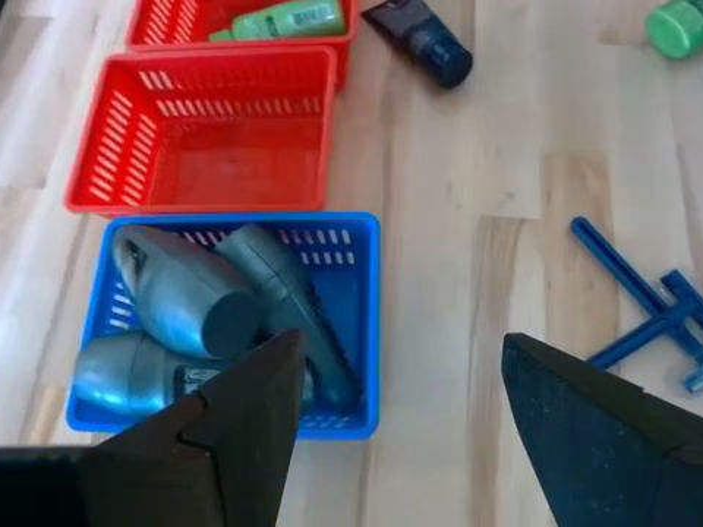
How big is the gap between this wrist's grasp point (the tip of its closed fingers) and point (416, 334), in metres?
0.204

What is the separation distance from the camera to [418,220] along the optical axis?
0.340 metres

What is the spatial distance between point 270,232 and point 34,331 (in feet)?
0.641

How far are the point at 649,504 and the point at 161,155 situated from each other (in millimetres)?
373

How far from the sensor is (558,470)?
8.1 cm

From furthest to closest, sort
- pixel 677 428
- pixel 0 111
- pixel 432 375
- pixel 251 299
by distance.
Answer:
pixel 0 111 > pixel 432 375 > pixel 251 299 > pixel 677 428

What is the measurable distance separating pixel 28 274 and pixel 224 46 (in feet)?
0.719

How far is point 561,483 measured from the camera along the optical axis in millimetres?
80

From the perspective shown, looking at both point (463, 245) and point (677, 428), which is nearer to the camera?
point (677, 428)

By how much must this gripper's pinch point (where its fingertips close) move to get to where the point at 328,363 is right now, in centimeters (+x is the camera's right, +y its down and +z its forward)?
(-2.4, 3.2, 13.8)

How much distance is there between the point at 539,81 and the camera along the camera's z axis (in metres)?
0.378

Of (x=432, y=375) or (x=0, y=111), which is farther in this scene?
(x=0, y=111)

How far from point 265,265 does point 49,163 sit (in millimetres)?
260

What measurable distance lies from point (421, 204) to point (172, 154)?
19.3cm

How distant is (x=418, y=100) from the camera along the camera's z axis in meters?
0.379

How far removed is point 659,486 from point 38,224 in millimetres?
419

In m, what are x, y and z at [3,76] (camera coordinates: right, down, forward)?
(-0.311, -0.167, 0.427)

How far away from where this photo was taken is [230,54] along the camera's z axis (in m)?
0.312

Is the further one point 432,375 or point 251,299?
point 432,375

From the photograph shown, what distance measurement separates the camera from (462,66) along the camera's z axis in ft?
1.155

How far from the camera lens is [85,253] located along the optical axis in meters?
0.351

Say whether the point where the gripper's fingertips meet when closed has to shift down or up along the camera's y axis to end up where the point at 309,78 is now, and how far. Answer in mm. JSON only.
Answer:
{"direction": "up", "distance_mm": 147}

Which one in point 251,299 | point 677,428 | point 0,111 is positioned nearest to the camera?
point 677,428

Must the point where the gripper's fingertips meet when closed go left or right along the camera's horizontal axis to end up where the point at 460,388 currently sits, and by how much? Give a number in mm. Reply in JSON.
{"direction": "right", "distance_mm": 56}

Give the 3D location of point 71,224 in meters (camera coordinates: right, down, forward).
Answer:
(-0.214, -0.029, 0.364)

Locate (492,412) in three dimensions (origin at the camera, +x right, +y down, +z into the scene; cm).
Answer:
(8.7, 9.1, 28.7)

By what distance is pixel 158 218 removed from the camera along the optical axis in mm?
272
